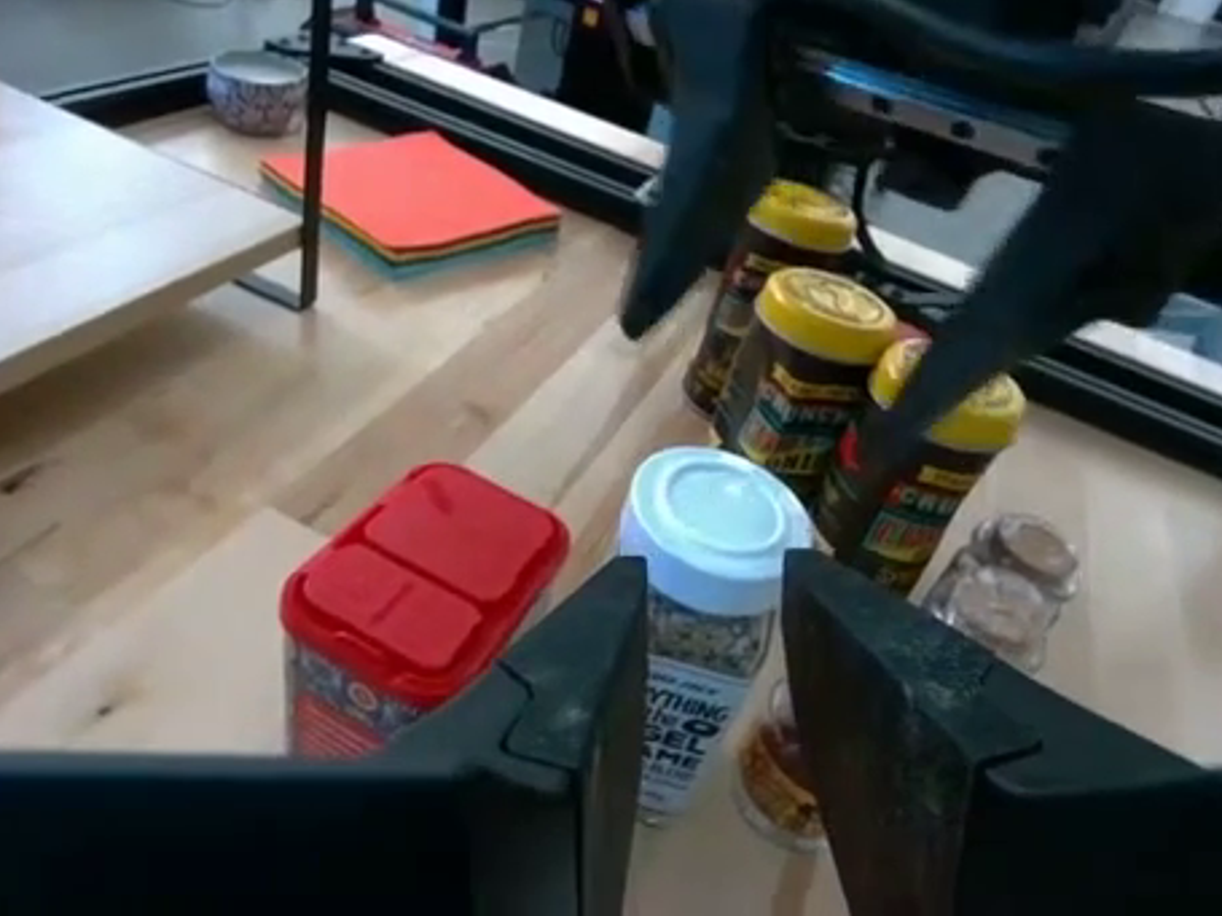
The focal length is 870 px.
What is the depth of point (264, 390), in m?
0.361
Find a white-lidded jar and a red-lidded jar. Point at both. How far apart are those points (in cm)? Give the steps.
White-lidded jar: at (713, 517), depth ≈ 20.4 cm
Red-lidded jar: at (409, 597), depth ≈ 19.6 cm
Offset across the image ≈ 7.1 cm
Depth offset = 20.4 − 19.6 = 0.8 cm
Distance = √(offset across the image² + depth offset²) = √(7.1² + 0.8²) = 7.1 cm
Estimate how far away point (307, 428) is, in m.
0.350
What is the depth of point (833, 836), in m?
0.087
